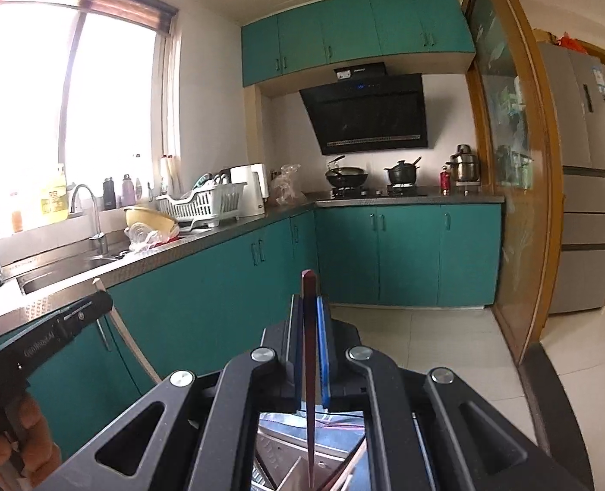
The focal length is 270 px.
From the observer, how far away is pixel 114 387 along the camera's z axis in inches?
19.89

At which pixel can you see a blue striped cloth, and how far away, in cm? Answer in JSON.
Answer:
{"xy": [272, 421], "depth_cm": 44.8}

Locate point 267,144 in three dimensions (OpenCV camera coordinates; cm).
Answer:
(-30.2, -86.0, 215.4)

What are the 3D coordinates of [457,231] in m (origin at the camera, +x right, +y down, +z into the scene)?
(0.973, -0.080, 1.477)

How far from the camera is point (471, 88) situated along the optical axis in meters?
1.52

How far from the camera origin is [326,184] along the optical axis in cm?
221.8

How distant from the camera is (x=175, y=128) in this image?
1.34 meters

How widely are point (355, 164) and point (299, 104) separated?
75.4 centimetres

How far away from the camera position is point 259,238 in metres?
1.21

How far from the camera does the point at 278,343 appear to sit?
0.09 metres

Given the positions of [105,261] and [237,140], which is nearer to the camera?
[105,261]

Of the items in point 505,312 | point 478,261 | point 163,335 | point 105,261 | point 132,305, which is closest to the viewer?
point 132,305

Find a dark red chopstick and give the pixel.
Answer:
(310, 370)

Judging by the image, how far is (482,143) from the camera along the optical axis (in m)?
1.60

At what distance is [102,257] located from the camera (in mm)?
832

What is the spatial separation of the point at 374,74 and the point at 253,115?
98.6cm

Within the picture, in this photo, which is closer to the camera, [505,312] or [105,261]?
[105,261]

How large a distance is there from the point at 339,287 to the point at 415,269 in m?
0.56

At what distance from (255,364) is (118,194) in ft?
4.52
